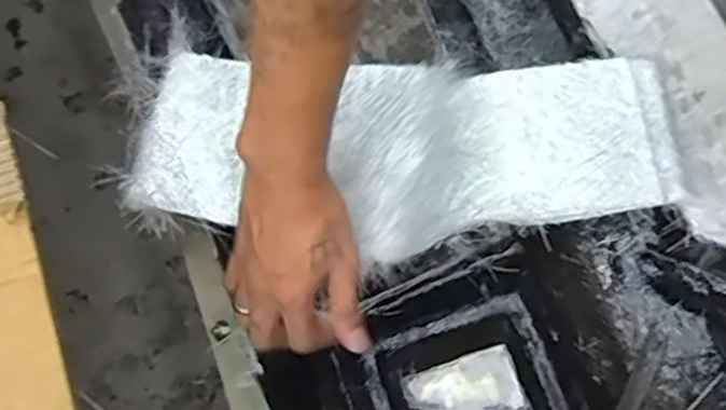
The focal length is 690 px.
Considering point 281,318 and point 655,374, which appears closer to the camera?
point 281,318

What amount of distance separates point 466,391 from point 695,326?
0.224 metres

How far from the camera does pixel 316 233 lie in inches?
16.99

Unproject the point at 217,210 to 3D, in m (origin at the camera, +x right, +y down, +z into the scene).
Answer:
(-0.118, 0.005, 0.553)

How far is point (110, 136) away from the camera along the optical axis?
0.954 meters

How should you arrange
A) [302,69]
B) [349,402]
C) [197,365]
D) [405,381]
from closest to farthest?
[302,69]
[405,381]
[349,402]
[197,365]

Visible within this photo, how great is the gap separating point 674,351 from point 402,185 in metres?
0.309

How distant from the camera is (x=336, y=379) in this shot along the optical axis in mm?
633

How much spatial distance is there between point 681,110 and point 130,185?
1.539 feet

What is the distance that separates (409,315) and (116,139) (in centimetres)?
54.4

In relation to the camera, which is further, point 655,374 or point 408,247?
point 655,374

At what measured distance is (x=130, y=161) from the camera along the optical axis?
1.802ft

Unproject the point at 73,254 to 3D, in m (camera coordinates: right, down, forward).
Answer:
(-0.381, 0.065, 0.903)

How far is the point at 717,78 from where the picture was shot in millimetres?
599

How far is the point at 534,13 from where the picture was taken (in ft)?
2.279

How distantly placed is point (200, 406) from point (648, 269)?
56.3 cm

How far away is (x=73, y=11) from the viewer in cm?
96.9

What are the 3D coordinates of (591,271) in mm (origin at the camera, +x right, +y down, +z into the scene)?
(216, 63, 648)

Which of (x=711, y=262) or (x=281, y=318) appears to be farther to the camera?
(x=711, y=262)

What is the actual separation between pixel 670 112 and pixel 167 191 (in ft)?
1.413

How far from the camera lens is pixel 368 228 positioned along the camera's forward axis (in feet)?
1.592

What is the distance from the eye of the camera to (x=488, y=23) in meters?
0.715

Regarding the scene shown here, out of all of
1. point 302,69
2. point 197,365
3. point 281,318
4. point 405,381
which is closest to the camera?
point 302,69
